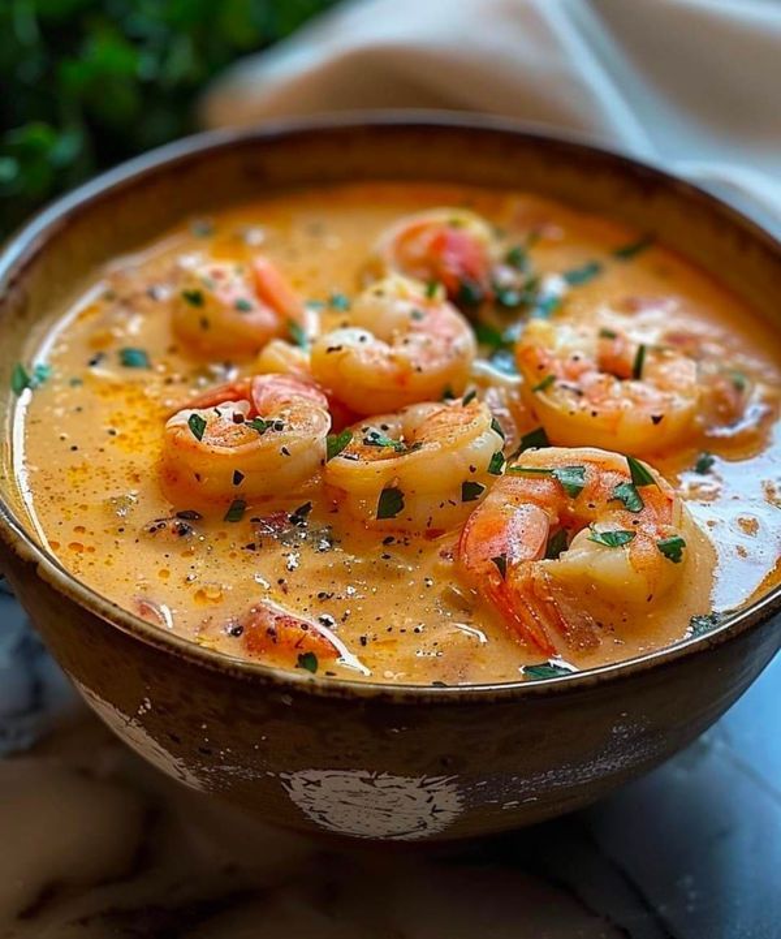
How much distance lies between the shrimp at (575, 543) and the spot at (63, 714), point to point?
about 14.2 cm
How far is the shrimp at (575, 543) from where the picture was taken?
about 41.7 cm
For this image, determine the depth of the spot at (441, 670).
about 40.8 cm
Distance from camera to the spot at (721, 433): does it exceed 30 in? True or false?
false
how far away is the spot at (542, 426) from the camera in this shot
about 47.0 cm
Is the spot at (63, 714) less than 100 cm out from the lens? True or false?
true
